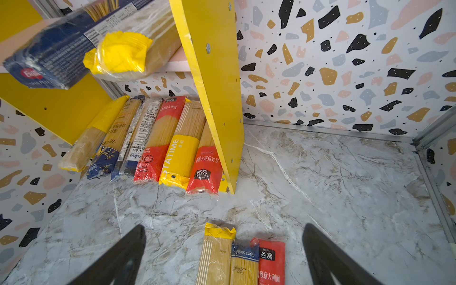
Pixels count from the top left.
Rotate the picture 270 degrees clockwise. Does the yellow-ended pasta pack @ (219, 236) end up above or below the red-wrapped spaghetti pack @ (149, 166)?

Above

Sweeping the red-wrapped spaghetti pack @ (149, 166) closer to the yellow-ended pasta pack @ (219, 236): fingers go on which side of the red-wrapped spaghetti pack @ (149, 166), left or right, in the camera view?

Left

